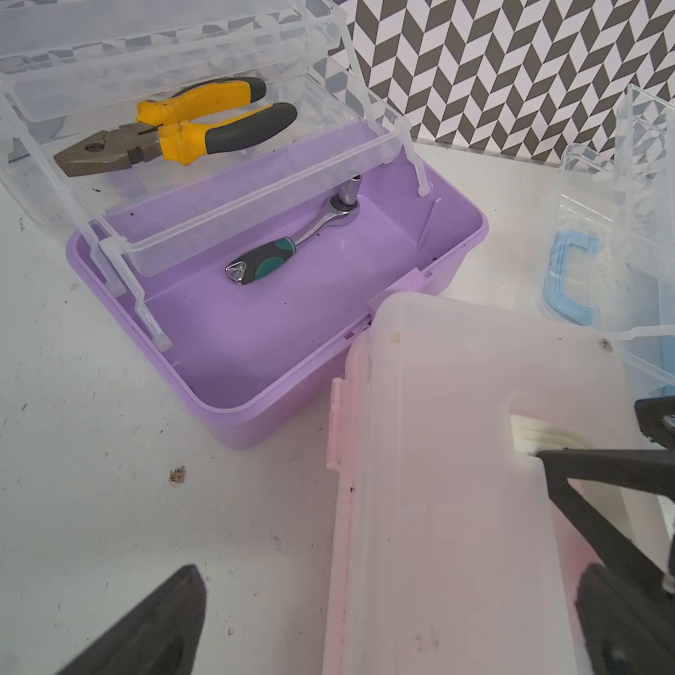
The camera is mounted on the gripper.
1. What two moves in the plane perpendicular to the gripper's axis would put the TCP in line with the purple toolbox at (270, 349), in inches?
Left 2.9 in, down 1.9 in
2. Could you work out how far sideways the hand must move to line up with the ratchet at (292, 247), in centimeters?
Left 6.5 cm
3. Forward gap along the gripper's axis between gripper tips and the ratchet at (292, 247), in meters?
Approximately 0.290 m
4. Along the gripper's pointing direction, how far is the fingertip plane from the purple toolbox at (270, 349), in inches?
Approximately 8.3 in
